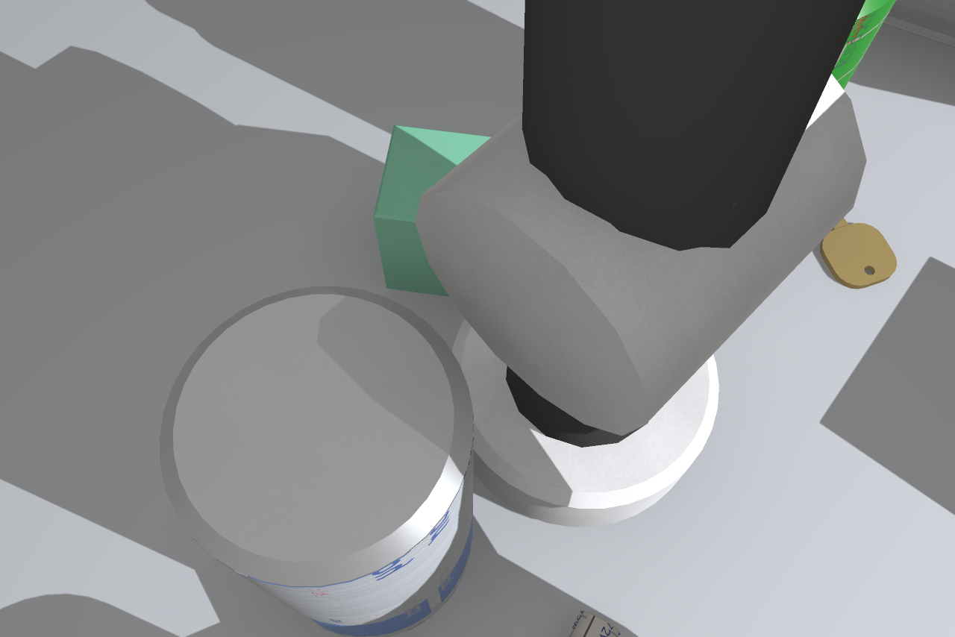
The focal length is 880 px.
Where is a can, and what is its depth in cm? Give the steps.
Location: (327, 457)
Edge pixels: (160, 461), (472, 461)
Size in the image = 472 - 160 = 312 px
Actual size ≈ 6.4 cm
Depth = focal length * actual size / size in the image = 880 * 6.4 / 312 = 18.1 cm
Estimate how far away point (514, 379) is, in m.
0.264
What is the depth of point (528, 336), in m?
0.190
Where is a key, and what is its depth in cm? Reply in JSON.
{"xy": [857, 255], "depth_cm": 33.6}
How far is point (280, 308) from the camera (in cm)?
19.3
